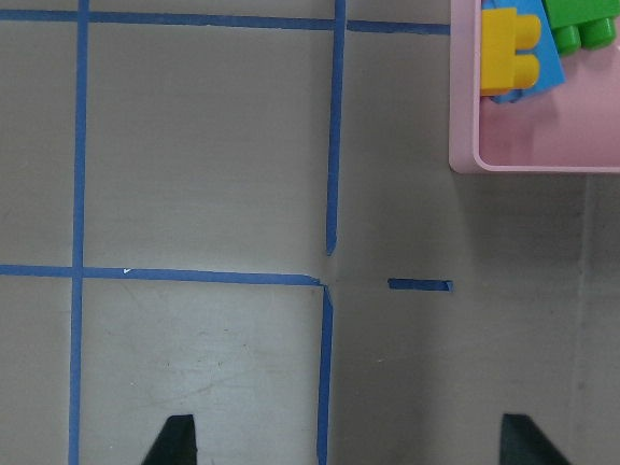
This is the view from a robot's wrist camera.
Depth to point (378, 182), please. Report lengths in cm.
47.2 centimetres

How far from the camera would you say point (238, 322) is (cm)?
47.6 centimetres

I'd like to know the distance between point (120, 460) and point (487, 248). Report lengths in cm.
40.8 centimetres

